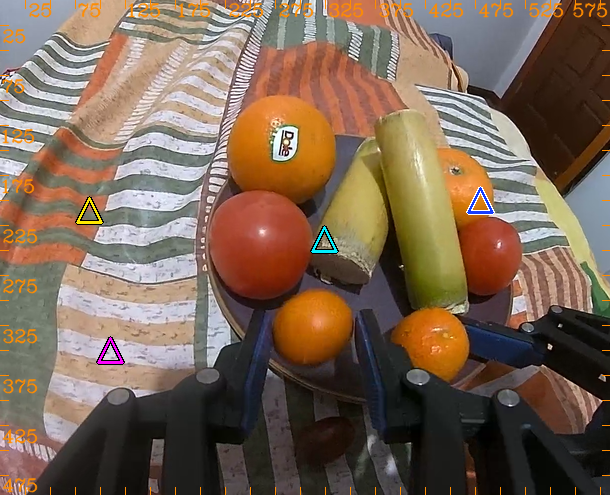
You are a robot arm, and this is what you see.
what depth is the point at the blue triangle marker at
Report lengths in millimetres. 168
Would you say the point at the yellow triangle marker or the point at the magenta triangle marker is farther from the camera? point at the yellow triangle marker
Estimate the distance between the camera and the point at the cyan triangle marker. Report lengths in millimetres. 147
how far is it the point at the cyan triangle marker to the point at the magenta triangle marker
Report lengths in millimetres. 121
